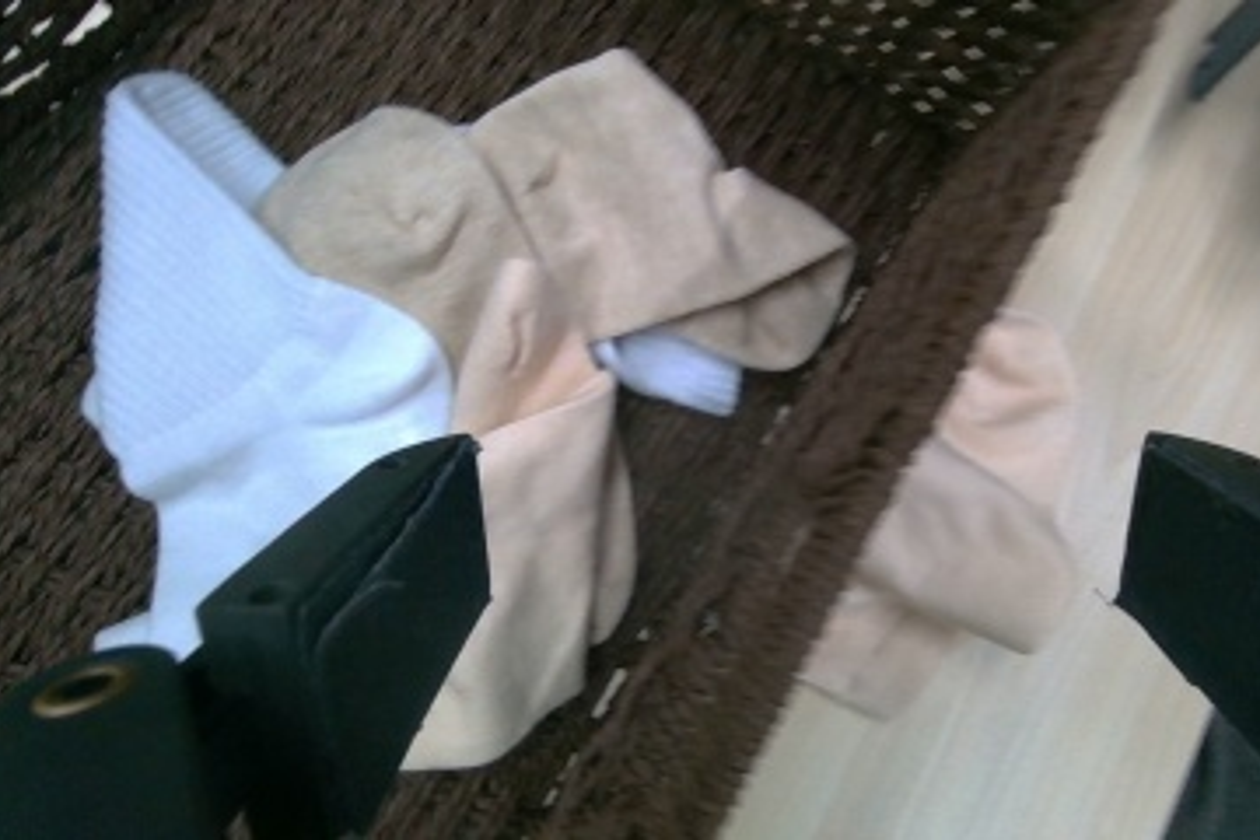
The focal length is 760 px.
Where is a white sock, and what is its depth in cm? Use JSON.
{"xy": [656, 362], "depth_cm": 23.5}
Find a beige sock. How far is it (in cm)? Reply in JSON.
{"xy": [964, 558], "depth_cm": 22.9}
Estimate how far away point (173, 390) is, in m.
0.200
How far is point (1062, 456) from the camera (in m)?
0.270
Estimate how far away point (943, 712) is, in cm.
24.8
